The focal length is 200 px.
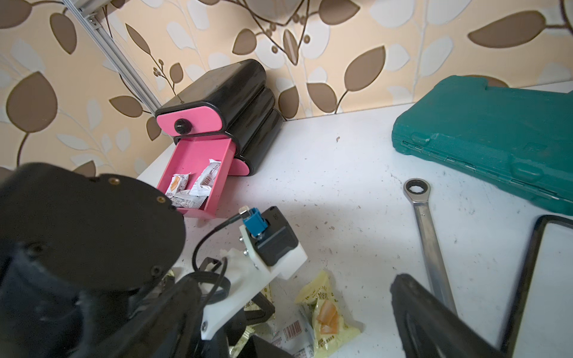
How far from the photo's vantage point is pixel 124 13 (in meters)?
0.545

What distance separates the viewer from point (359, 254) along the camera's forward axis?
28.3 centimetres

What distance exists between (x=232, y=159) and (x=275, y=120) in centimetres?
16.9

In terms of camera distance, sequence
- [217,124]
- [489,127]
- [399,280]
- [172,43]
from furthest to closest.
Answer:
[172,43] > [217,124] > [489,127] > [399,280]

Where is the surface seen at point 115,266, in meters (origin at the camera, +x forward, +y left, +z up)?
(0.098, 0.086, -0.042)

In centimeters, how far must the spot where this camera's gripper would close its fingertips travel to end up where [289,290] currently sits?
21.1

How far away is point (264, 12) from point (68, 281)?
0.523m

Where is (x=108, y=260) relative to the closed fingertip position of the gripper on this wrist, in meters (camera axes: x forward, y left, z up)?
(0.002, 0.089, 0.012)

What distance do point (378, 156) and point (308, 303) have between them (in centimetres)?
28.1

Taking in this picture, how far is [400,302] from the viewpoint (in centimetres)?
9.0

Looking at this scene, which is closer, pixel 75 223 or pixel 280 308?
pixel 75 223

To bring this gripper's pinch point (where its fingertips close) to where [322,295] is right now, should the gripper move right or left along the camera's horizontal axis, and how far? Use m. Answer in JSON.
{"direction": "right", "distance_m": 0.037}

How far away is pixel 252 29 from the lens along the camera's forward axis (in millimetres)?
473

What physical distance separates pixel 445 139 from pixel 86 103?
0.947 meters

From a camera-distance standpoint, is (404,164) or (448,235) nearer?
(448,235)

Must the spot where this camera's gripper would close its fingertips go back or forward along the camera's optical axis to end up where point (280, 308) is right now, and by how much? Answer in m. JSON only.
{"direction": "forward", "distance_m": 0.174}

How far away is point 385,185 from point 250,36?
44.2cm

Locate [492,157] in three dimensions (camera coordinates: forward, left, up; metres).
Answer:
(0.256, -0.258, 0.022)

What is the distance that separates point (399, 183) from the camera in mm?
338

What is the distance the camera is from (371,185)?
1.166ft

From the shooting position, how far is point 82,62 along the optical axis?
2.026 ft

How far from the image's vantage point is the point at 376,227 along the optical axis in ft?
0.985

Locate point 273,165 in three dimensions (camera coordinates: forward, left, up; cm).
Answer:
(49.1, 4.2, 2.3)

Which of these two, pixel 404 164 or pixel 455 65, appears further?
pixel 455 65

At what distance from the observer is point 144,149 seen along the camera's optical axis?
790mm

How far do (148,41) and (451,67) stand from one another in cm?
77.7

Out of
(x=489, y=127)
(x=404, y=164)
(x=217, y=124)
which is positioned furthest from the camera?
(x=217, y=124)
